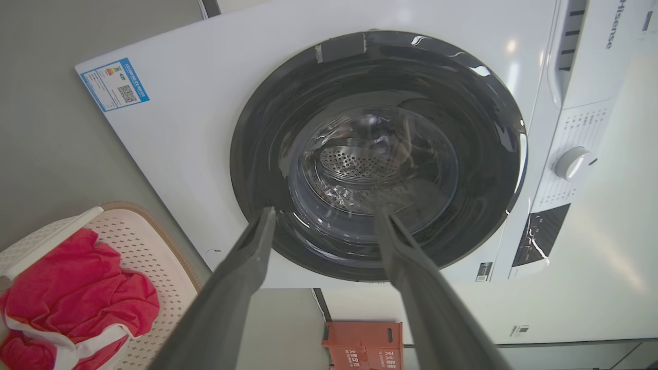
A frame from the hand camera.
Q1. How far into the scene is the basket at 154,242, counting from the camera? In inches, please.
A1. 17

Q2. If I'm looking through this camera, how far away is the red crate at 363,341? In inches, please.
A2. 56

Q3. Say the depth of point 119,345. In inches, please.
A3. 15

Q4. camera to point 372,36 distance pls
In inches, please.
A4. 12

Q5. What is the depth value of point 185,173? In inches, please.
A5. 20

Q6. Point 84,235 — depth? In inches, please.
A6. 15

Q7. How far back from the lens is point 108,30? In inches, please.
A7. 19

Q8. How far back from the lens is point 515,101? In inches, please.
A8. 13

